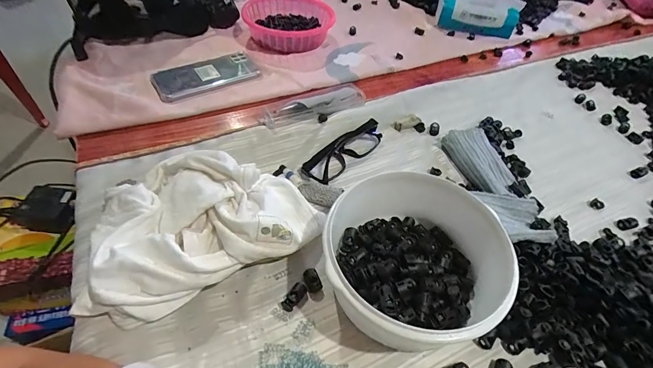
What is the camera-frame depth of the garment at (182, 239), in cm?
35.7
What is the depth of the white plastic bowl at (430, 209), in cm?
32.2
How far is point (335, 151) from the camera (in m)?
0.44
